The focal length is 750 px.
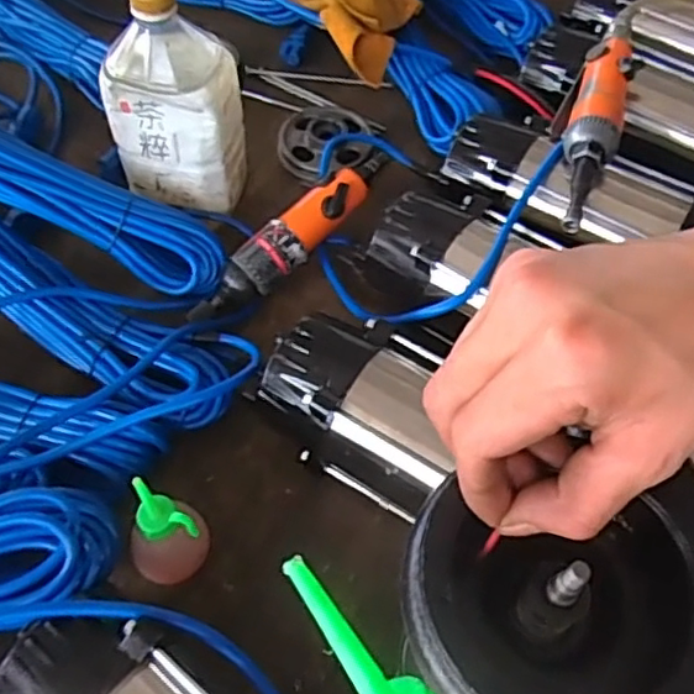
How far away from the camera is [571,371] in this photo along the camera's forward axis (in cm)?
21.2

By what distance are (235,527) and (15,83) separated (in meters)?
0.547

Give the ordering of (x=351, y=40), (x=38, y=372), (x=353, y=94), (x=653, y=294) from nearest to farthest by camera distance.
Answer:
(x=653, y=294)
(x=38, y=372)
(x=351, y=40)
(x=353, y=94)

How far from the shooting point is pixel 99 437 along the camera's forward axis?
0.490m

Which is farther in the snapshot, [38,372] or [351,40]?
[351,40]

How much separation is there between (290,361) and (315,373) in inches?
0.80

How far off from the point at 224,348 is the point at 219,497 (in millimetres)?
114

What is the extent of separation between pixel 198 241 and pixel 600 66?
357 mm

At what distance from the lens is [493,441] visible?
0.232 metres

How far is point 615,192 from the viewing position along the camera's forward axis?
0.587 metres

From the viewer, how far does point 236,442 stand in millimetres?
544

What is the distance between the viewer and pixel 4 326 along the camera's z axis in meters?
0.573

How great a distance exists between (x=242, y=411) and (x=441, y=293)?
0.564 feet

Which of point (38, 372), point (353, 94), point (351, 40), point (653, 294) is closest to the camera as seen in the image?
point (653, 294)

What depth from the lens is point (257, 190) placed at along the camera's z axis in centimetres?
69.9

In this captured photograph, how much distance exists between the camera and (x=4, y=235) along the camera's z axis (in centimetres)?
57.4

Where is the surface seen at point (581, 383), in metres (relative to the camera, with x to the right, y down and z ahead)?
(0.067, 0.010, 0.212)

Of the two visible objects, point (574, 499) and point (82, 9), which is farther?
point (82, 9)

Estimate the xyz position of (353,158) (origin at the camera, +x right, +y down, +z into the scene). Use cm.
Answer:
(0.6, -17.5, 68.8)

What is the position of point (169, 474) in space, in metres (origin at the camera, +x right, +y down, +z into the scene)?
(-0.122, 0.088, 0.522)

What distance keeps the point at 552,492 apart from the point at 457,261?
32.7cm

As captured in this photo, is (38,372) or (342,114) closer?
(38,372)

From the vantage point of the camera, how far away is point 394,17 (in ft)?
2.399
